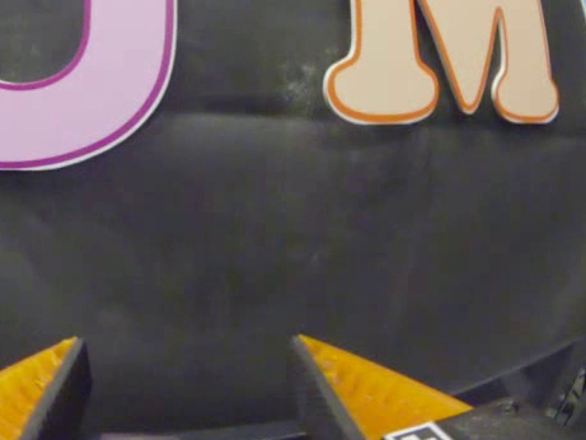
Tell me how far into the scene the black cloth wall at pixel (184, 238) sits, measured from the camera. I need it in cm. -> around 29.9 centimeters
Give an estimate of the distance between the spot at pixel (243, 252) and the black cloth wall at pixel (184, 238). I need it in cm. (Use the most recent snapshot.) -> around 4.6 centimeters
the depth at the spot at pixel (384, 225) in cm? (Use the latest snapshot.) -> around 34.6 centimeters
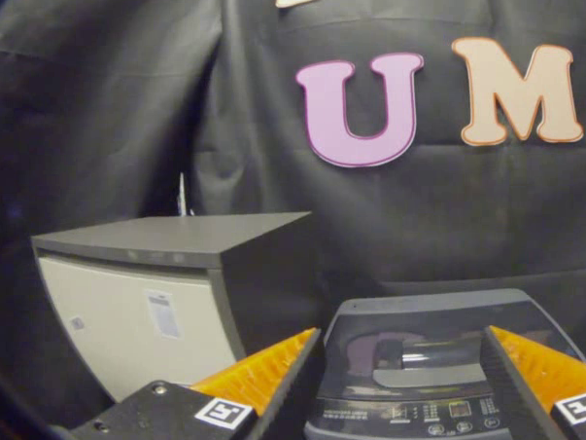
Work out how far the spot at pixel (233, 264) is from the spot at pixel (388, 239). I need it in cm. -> around 53.7 centimeters
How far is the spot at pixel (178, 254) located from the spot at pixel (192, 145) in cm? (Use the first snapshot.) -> around 9.5 centimeters
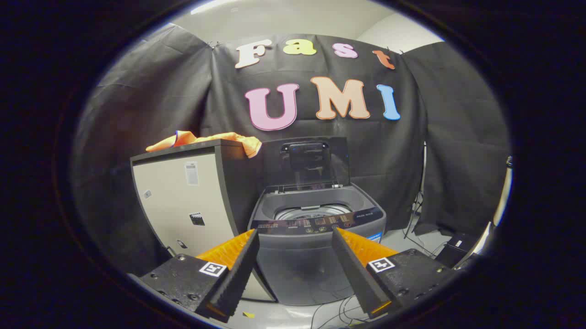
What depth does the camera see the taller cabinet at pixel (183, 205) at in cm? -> around 30.9 centimeters
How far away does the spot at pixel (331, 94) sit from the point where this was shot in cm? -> around 71.6 centimeters
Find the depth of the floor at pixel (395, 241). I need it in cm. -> around 96.5 centimeters
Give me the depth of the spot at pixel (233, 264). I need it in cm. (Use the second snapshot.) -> around 25.1 centimeters
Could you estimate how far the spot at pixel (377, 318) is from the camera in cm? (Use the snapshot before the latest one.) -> around 51.2 centimeters
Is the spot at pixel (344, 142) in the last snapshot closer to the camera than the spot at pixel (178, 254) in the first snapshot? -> no
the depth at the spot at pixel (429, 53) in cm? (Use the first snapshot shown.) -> around 30.2 centimeters
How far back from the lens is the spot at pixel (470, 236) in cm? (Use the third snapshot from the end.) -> around 38.8 centimeters
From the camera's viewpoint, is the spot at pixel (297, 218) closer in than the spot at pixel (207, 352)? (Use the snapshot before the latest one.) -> no
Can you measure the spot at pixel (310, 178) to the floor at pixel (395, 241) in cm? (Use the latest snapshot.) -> around 112.8 centimeters
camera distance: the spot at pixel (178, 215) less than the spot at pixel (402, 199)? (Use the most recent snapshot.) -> yes
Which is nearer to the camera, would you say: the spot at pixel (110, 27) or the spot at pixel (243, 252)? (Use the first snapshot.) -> the spot at pixel (110, 27)
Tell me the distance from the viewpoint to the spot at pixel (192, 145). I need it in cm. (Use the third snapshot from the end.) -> around 27.6 centimeters
